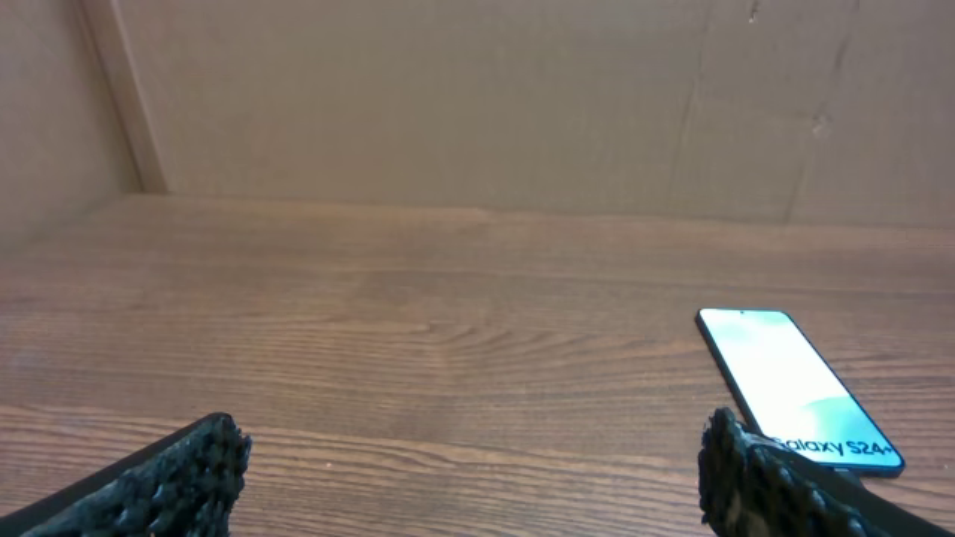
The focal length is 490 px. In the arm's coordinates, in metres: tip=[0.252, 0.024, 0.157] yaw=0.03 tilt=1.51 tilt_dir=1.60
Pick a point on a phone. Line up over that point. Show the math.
Phone: at (800, 407)
Spot straight below the gripper: below the picture
Gap right in the picture ≈ 0.217 m
Gap up in the picture ≈ 0.166 m
Picture right, in the arm's axes = (cos(yaw), sin(yaw)) = (cos(0.03), sin(0.03)) = (1.000, 0.030)
Picture up, in the arm's axes = (-sin(yaw), cos(yaw)) = (-0.030, 1.000)
Move = gap right · picture right + gap up · picture up = 0.217 · (1.000, 0.030) + 0.166 · (-0.030, 1.000) = (0.212, 0.173) m
Goal = tip + move = (0.252, 0.024) + (0.212, 0.173) = (0.464, 0.197) m
Length of the move = √(0.212² + 0.173²) = 0.274 m
Lined up before moving (within 0.02 m)? 0.274 ≥ 0.02, so no
